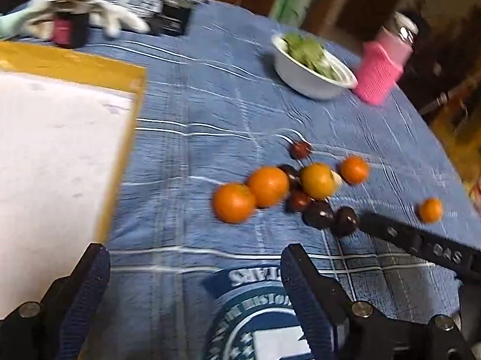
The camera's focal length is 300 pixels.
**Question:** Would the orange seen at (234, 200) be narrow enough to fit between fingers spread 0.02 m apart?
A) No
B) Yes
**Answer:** A)

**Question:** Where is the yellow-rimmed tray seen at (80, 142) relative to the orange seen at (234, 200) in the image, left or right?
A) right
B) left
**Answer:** B)

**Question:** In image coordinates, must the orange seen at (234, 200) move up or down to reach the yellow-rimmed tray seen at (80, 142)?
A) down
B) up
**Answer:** B)

